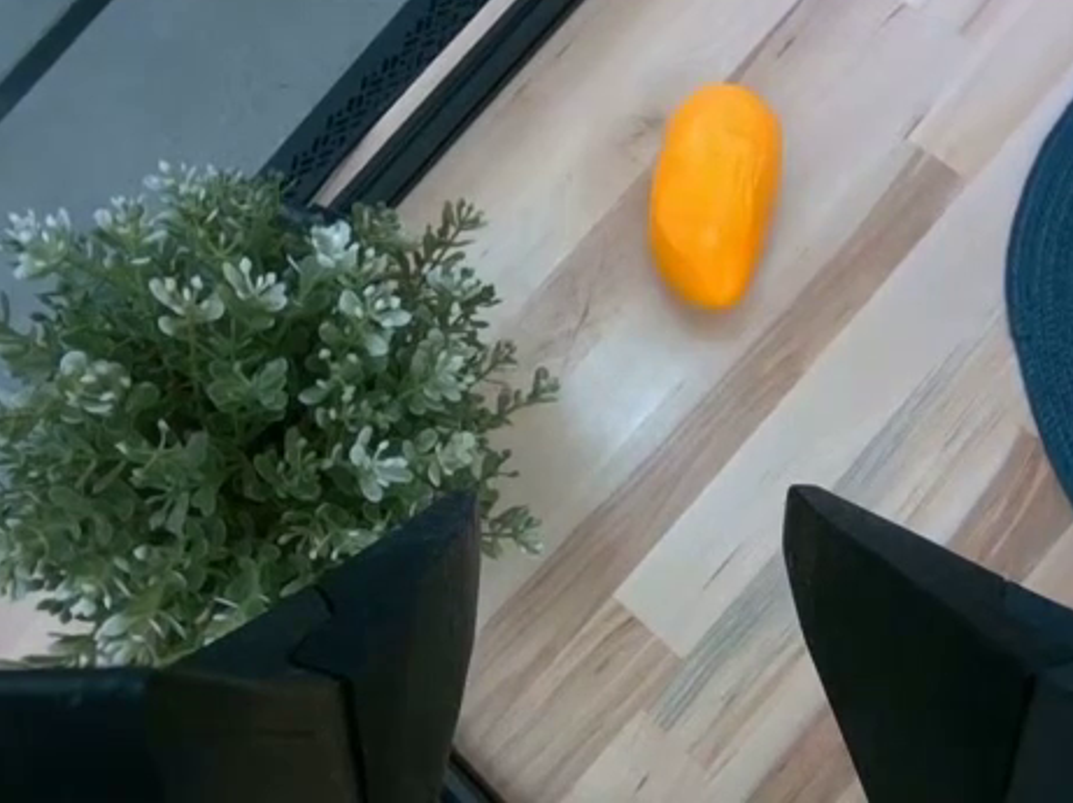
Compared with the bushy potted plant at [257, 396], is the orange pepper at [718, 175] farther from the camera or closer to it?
farther
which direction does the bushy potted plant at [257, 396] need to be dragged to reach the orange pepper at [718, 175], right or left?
right
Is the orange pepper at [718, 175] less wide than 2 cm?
no
